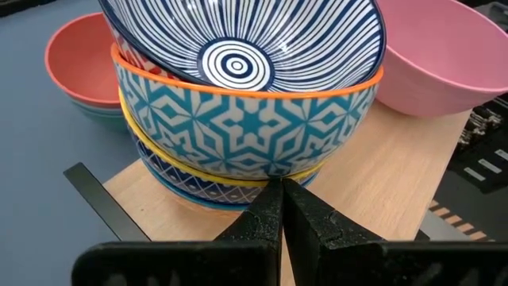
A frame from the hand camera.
> Do I correct left or right to get aligned with the pink bowl @ (445, 62)?
Right
> How far forward, along the gripper's axis, is the pink bowl @ (445, 62) from the tips of the jaws? No need to be exact. Write numbers in words.
Nineteen centimetres
> From the hand camera, give the pink bowl @ (445, 62)'s vertical offset from the gripper centerline. No need to be exact. Write numbers in words.
Five centimetres up
